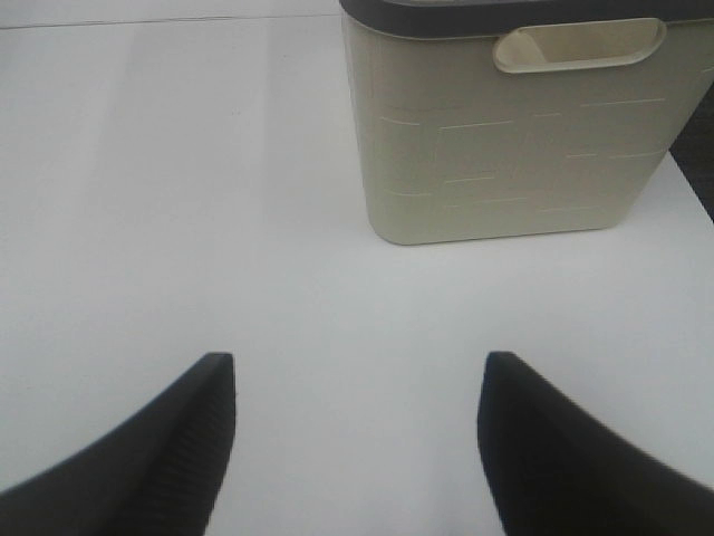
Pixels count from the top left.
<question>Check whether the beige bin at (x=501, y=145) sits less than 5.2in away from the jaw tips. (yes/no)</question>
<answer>No</answer>
